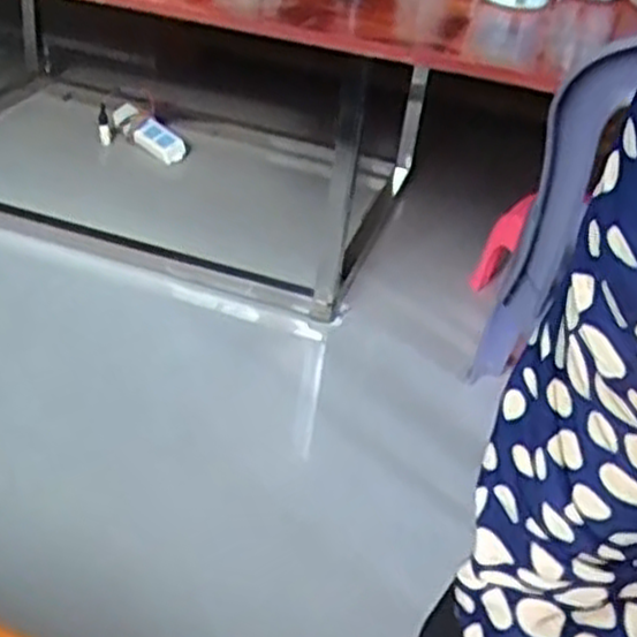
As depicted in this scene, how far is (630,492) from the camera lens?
1.008ft

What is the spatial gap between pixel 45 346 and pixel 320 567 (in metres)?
0.532

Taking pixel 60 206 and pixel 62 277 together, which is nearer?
pixel 62 277

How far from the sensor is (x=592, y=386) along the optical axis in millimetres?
296

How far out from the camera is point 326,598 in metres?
1.350

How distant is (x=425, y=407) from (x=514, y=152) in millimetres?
655

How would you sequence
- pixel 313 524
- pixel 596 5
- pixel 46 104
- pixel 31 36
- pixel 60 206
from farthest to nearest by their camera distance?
pixel 31 36, pixel 46 104, pixel 60 206, pixel 313 524, pixel 596 5

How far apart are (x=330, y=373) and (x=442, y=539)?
1.022 feet

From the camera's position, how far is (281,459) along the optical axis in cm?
138.2

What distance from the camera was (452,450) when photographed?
1.462 m

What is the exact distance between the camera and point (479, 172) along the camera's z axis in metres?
1.814

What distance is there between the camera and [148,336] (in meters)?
1.355

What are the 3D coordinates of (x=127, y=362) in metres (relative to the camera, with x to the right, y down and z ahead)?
(-0.289, 0.066, 1.337)

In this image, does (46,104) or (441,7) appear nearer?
(441,7)

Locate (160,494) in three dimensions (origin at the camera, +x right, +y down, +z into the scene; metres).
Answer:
(-0.234, 0.260, 1.317)

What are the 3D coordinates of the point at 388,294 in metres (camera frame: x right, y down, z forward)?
(0.116, -0.040, 1.477)

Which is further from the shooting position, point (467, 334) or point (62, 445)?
point (467, 334)

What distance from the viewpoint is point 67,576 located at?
4.037 ft

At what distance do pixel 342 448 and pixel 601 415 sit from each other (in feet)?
3.715

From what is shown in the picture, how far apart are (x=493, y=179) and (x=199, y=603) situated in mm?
1031

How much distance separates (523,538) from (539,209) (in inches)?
23.80

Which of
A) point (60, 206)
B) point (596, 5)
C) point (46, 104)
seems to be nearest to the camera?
point (596, 5)

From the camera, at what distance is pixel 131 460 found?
1310mm
